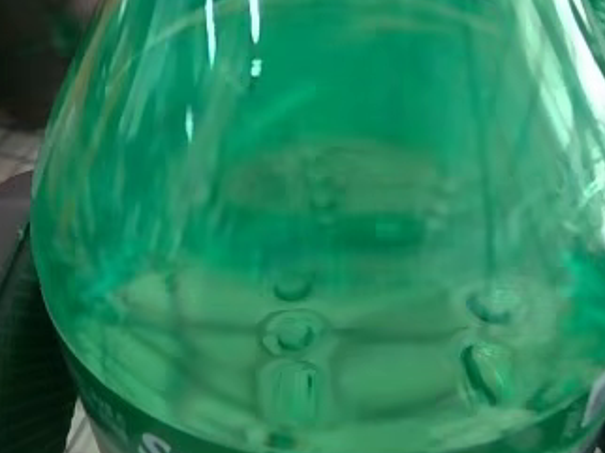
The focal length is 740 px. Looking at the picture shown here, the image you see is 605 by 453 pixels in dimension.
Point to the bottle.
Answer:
(350, 168)

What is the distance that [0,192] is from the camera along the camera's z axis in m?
0.075

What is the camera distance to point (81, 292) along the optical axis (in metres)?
0.063

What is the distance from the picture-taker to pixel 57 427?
0.243 ft

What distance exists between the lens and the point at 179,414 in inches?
2.40
